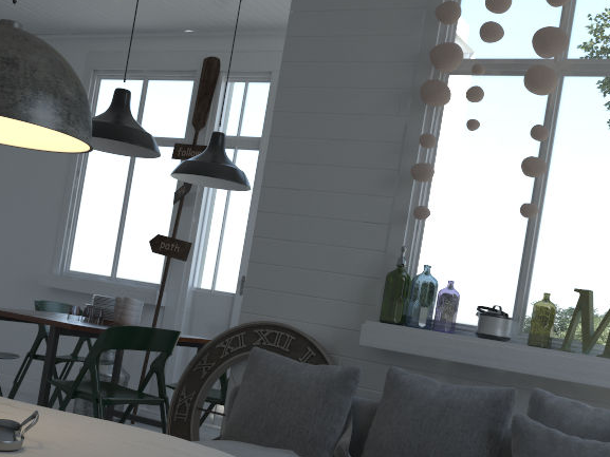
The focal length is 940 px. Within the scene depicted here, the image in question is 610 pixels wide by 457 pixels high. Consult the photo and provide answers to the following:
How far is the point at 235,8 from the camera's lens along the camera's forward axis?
318 inches

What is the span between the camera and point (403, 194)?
5036 mm

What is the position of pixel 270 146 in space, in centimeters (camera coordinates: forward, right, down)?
(551, -20, -48)

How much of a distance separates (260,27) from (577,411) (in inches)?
213

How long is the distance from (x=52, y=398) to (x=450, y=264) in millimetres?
4254

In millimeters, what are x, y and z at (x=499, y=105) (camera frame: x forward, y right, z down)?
(4949, 1006, -636)

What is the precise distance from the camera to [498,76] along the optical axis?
16.3 ft

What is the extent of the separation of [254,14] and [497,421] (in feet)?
16.4

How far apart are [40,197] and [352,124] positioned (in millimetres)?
5247

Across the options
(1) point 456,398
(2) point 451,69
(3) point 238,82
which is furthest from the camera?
(3) point 238,82

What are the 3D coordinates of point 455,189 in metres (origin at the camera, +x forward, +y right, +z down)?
(4.98, 0.79, -0.20)

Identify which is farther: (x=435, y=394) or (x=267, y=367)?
(x=267, y=367)

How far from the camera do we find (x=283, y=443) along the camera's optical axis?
171 inches

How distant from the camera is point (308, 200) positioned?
5326 mm

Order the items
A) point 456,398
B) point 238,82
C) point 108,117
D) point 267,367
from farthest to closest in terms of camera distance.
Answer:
point 238,82 → point 108,117 → point 267,367 → point 456,398

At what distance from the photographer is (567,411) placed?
13.1ft

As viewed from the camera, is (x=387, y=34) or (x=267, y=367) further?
(x=387, y=34)

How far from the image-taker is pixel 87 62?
9.55m

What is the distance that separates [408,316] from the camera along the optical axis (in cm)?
1013

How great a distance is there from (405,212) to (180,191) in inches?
154

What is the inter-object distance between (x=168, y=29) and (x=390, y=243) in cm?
473

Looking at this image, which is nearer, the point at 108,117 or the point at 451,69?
the point at 451,69

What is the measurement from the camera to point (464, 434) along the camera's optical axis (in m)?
4.09
